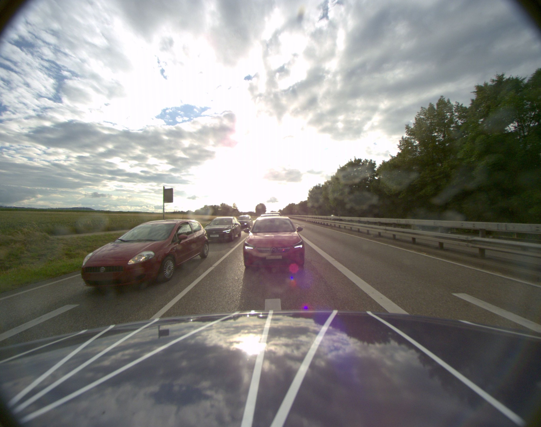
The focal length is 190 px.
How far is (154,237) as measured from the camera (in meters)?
5.78

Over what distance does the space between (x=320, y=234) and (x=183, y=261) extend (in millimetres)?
10620

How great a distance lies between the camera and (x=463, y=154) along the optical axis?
48.3ft

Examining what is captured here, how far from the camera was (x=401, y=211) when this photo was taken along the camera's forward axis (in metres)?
27.1

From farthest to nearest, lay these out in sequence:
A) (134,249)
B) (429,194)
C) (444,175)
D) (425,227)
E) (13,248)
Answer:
1. (429,194)
2. (444,175)
3. (13,248)
4. (425,227)
5. (134,249)

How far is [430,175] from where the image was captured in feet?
60.9

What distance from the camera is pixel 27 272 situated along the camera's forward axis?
6.39 meters

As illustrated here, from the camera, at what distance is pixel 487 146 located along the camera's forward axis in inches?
514

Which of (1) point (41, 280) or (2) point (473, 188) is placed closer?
(1) point (41, 280)

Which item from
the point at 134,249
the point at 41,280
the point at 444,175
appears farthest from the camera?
the point at 444,175

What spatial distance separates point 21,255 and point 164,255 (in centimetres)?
813

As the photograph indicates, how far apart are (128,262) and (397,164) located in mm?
26634

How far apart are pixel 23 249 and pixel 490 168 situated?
26210 mm

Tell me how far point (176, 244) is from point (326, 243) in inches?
301

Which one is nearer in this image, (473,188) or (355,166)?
(473,188)

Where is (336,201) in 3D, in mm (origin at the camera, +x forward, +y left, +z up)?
(45585, -15637, 3439)

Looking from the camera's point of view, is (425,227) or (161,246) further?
(425,227)

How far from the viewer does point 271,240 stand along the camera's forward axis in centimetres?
539

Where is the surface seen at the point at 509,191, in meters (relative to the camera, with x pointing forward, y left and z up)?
(15.13, -18.92, 1.93)

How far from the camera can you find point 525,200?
12204mm

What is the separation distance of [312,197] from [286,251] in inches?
2767

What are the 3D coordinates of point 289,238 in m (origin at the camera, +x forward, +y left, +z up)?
(5.52, -0.52, -0.66)

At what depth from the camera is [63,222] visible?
1597 cm
